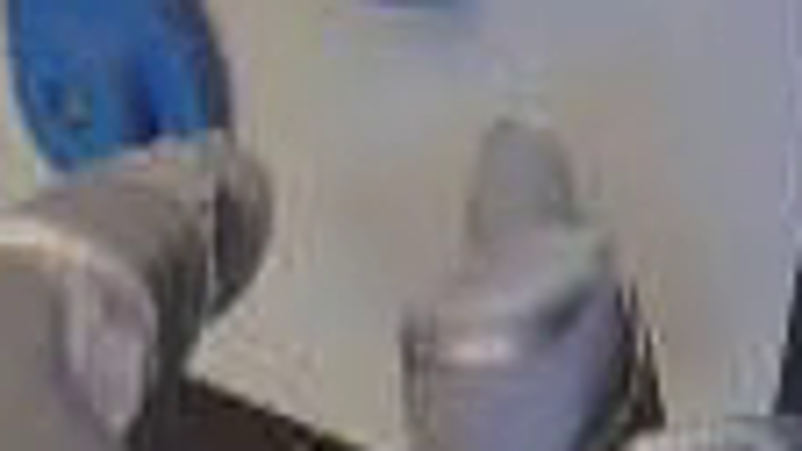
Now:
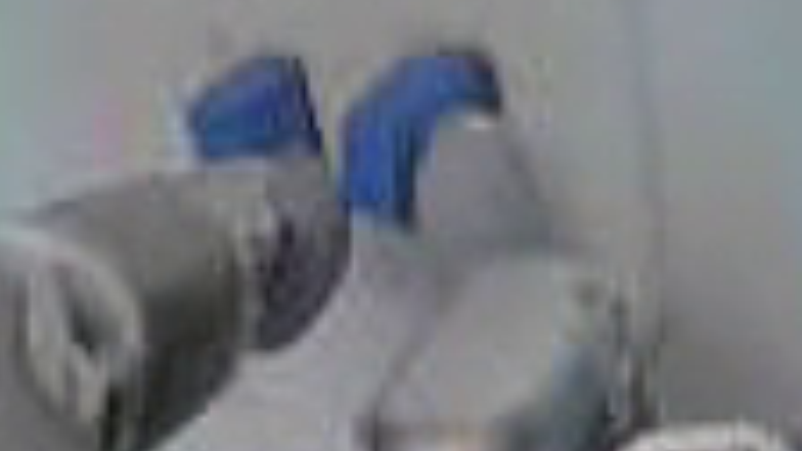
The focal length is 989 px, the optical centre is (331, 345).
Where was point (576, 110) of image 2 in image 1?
out of view
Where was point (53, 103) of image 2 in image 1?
out of view
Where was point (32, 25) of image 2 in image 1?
out of view
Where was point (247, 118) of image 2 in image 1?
out of view
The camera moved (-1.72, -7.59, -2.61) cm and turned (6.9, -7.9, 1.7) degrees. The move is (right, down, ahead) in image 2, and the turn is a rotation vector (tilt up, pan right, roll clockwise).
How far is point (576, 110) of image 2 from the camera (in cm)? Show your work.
In image 1: out of view, so can't triangulate
Depth by eye ≈ 13.7 cm
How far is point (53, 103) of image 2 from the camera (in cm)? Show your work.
In image 1: out of view, so can't triangulate
Depth by eye ≈ 21.9 cm
